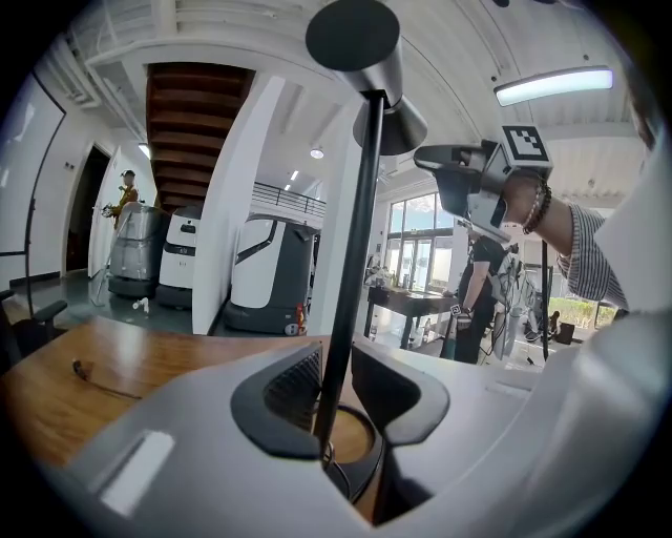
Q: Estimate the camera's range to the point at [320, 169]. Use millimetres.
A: 6240 millimetres
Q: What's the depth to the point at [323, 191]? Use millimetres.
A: 6651 millimetres
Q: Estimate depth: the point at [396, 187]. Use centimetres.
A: 629 centimetres
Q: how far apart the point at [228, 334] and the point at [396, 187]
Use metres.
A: 7.48 metres
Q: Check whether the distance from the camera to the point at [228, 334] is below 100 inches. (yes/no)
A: Yes
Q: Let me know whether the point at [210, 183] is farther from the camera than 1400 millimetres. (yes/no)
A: No
